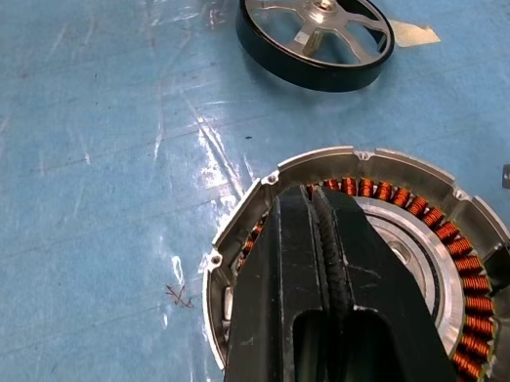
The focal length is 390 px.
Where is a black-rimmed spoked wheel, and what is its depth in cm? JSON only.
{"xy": [339, 42], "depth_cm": 21.8}
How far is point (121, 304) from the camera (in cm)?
15.2
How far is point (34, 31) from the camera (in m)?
0.263
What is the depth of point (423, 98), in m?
0.198
